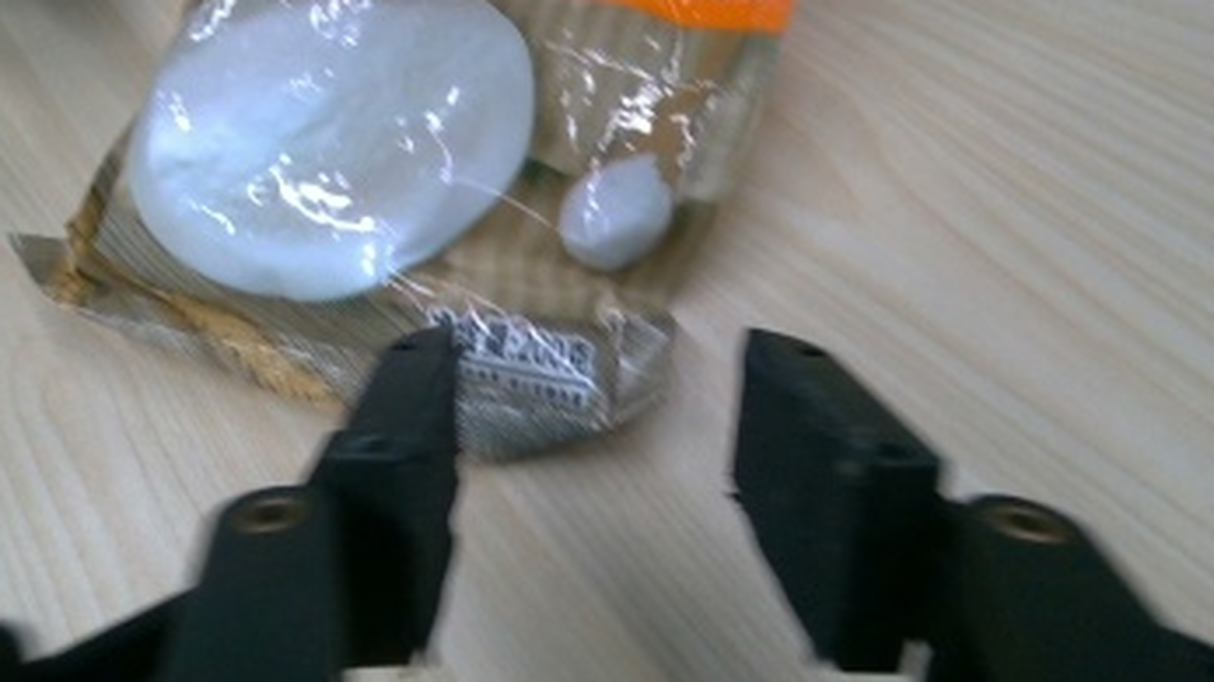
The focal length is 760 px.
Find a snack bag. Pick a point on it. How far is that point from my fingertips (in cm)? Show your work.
Where the fingertips would meet: at (583, 372), depth ≈ 11.2 cm
Snack bag: at (428, 145), depth ≈ 15.4 cm
Forward = object depth - fingertip depth = 15.4 - 11.2 = 4.2 cm
Right of the fingertips ≈ -2.8 cm
Down from the fingertips ≈ -4.4 cm
Distance = √(forward² + right² + down²) = √(4.2² + (-2.8)² + (-4.4)²) = 6.7 cm
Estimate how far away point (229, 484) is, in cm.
15.9
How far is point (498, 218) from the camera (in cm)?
15.3
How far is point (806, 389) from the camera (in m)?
0.080
